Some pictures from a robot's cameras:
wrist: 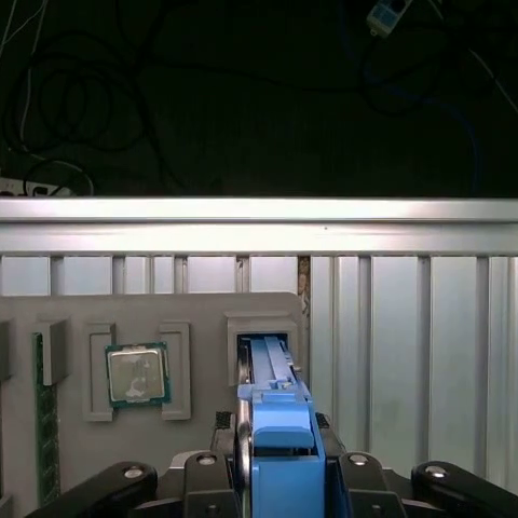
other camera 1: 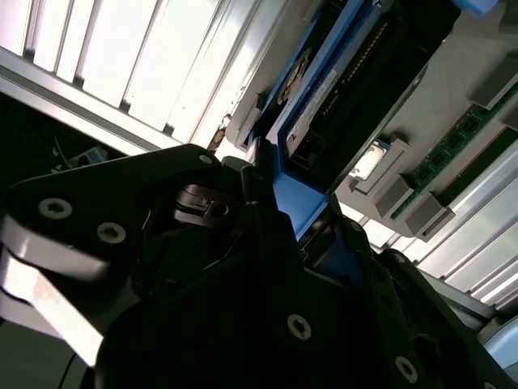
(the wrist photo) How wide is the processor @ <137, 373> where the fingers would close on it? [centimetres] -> 3.6 cm
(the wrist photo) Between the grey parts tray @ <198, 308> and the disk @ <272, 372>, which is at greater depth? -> the grey parts tray
